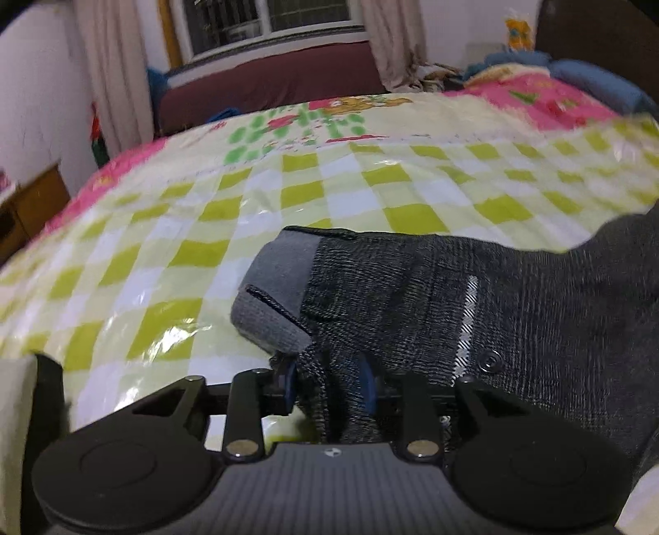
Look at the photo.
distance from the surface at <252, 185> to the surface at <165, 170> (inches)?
12.7 inches.

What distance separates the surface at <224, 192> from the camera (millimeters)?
416 millimeters.

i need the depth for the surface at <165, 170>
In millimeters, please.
573 millimeters.

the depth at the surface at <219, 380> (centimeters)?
16.8 centimeters.

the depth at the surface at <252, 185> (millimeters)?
416 millimeters.

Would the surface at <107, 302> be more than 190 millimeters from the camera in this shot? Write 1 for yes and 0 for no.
1

